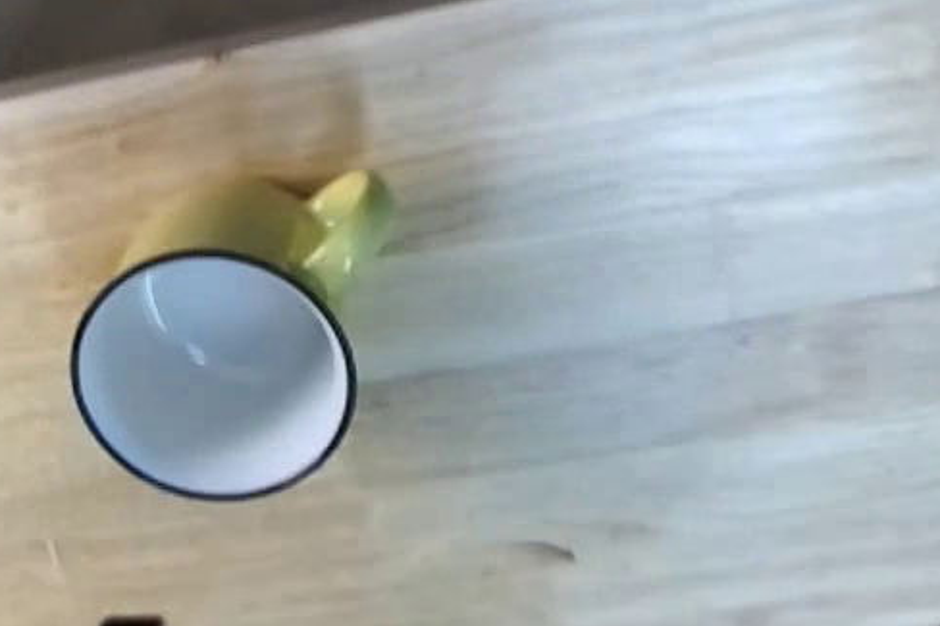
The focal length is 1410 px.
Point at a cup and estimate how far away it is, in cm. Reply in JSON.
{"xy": [208, 365], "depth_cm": 55.3}
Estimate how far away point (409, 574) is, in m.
0.62
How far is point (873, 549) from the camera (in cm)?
59.4
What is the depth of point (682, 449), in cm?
57.4
